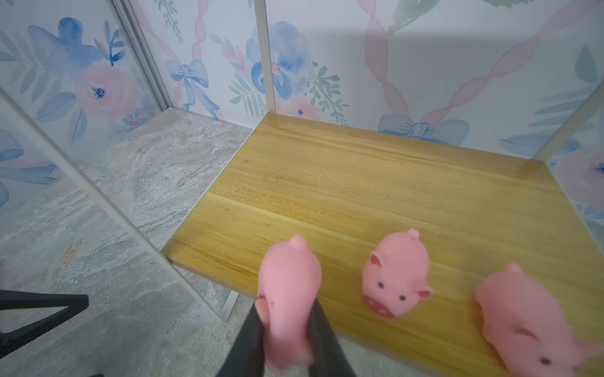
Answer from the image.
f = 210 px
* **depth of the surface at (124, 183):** 435 mm
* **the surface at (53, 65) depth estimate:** 438 mm
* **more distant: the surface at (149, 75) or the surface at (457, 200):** the surface at (149, 75)
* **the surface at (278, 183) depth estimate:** 195 mm
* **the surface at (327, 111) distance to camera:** 455 mm
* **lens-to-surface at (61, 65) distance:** 449 mm
